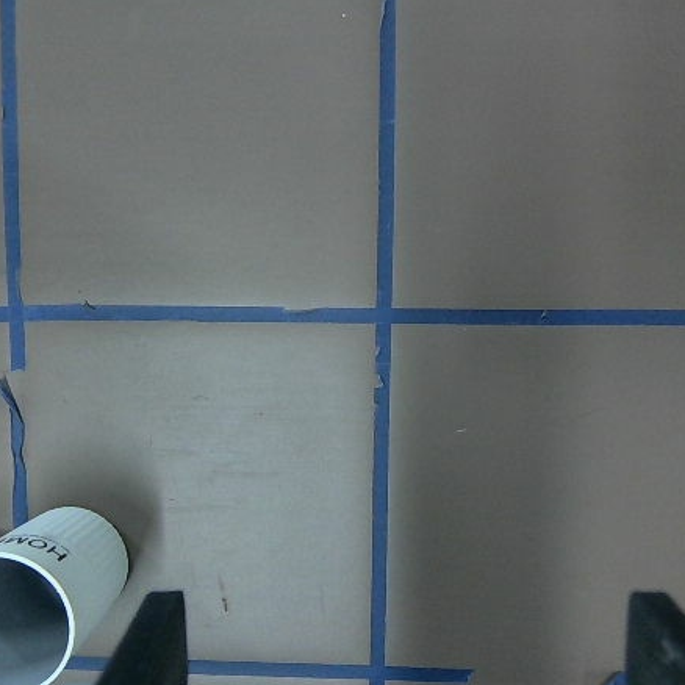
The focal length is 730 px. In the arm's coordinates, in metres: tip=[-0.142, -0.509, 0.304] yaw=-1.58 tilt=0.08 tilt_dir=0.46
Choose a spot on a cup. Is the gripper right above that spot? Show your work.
Cup: at (8, 606)
Where the gripper would land: (387, 420)
Offset right in the picture ~ -0.235 m
Offset up in the picture ~ -0.108 m
Picture right, in the arm's axes = (cos(yaw), sin(yaw)) = (cos(-1.58), sin(-1.58)) = (-0.009, -1.000)
Picture up, in the arm's axes = (-sin(yaw), cos(yaw)) = (1.000, -0.009)
Move = offset right * picture right + offset up * picture up = -0.235 * (-0.009, -1.000) + (-0.108) * (1.000, -0.009) = (-0.106, 0.236) m
Goal = tip + move = (-0.142, -0.509) + (-0.106, 0.236) = (-0.248, -0.273) m
Length of the move = sqrt((-0.106)**2 + 0.236**2) = 0.259 m
Lined up (within 0.02 m)? 0.259 >= 0.02, so no
